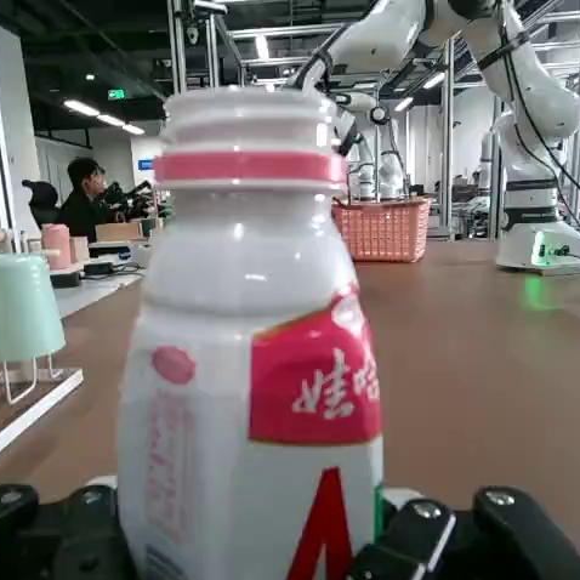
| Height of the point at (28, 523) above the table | 13.2 centimeters. |
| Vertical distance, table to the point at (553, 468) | 0.0 centimeters. |
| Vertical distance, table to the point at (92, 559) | 13.6 centimeters. |
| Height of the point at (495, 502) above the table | 13.1 centimeters. |
